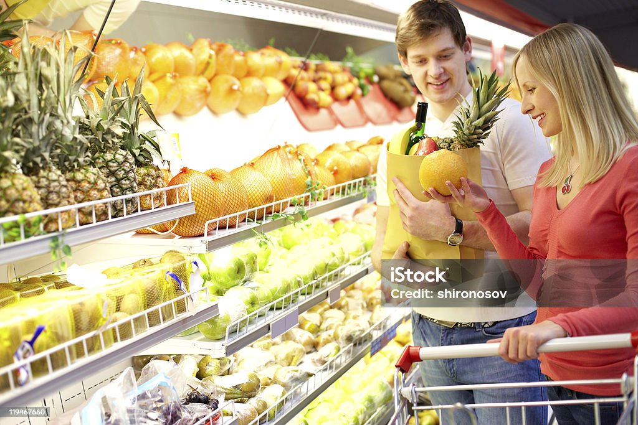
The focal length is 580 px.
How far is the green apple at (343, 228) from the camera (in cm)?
370.3
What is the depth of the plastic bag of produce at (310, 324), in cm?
325.0
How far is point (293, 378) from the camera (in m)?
2.617
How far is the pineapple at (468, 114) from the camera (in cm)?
197.7
